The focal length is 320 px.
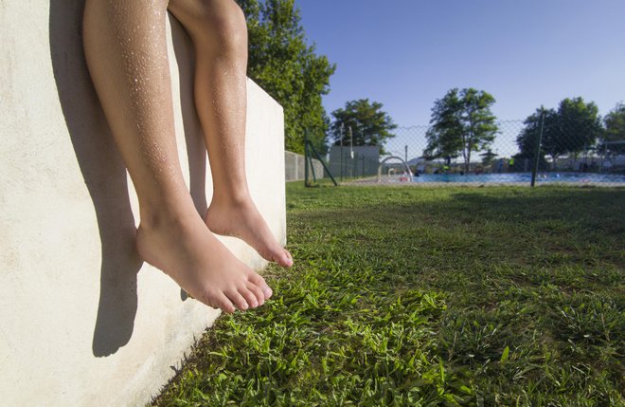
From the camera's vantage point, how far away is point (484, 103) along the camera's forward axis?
37.5m

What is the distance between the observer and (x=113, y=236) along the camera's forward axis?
622mm

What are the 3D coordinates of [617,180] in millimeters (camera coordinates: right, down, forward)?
(6875, -512, 7293)

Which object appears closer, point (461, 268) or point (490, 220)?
point (461, 268)

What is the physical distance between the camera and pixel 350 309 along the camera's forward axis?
1133 millimetres

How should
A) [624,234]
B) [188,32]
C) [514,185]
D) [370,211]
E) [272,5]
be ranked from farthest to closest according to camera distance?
[272,5] > [514,185] > [370,211] > [624,234] > [188,32]

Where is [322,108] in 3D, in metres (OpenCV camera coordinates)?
(0.47, -4.49, 15.38)

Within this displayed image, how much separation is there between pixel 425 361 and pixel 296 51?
13998 millimetres

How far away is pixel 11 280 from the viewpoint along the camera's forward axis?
0.44 m

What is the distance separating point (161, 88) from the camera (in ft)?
2.04

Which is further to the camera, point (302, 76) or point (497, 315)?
point (302, 76)

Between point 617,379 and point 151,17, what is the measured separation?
49.3 inches

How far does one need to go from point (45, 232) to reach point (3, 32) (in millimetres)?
278

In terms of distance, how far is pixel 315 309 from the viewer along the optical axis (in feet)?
3.68

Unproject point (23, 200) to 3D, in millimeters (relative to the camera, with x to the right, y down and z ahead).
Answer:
(-409, -4, 458)

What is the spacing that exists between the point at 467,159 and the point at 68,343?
1129 inches

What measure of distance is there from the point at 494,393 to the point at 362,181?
32.1 feet

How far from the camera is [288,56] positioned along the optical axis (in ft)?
42.8

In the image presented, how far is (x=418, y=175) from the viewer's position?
21656 mm

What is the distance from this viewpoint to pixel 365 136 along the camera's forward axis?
129 feet

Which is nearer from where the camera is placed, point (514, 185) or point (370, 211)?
point (370, 211)

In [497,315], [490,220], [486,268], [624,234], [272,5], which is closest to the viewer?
[497,315]

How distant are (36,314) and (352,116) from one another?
134 ft
